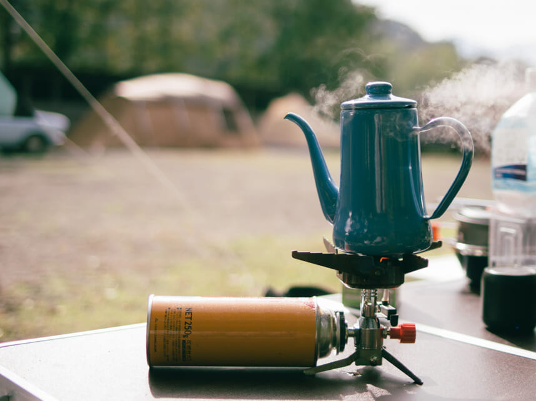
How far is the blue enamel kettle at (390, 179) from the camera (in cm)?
74.1
